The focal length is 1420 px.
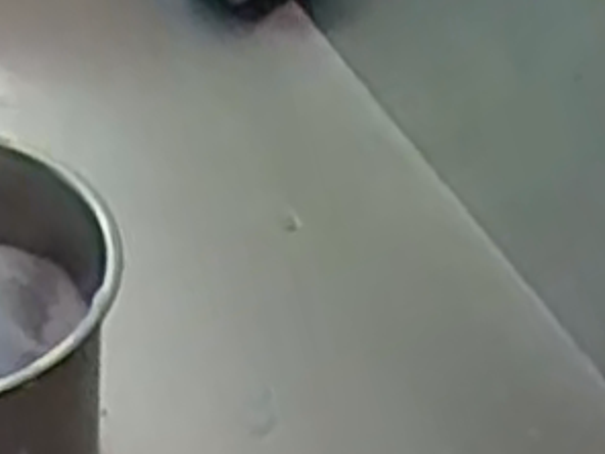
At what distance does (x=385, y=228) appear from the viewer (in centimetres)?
76.5

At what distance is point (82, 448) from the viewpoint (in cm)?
57.0

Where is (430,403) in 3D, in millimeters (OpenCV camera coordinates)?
(57, 81, 677)

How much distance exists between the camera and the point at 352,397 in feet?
2.217

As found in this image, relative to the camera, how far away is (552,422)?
0.663 meters

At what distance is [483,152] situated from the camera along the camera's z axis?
781 mm

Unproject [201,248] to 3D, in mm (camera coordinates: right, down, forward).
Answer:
(-55, 12, 782)

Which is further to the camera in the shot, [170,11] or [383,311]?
[170,11]

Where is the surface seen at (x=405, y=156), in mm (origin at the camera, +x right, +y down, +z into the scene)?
(54, -38, 792)

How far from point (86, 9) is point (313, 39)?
393 millimetres

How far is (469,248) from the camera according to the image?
0.732 meters

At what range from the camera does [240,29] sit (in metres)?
0.965

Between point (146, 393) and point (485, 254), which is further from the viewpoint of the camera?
point (485, 254)

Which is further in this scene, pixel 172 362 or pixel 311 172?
pixel 311 172

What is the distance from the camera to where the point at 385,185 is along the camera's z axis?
786mm

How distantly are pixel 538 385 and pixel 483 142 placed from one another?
0.522 ft

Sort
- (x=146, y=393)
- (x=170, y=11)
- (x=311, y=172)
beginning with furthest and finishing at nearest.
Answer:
1. (x=170, y=11)
2. (x=311, y=172)
3. (x=146, y=393)

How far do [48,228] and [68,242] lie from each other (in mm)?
12

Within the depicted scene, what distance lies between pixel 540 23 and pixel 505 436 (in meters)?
0.282

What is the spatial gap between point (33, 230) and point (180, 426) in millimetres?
112

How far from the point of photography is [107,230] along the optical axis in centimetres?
56.7

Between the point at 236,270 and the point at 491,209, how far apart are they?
136 mm

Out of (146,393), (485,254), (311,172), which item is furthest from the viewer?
(311,172)
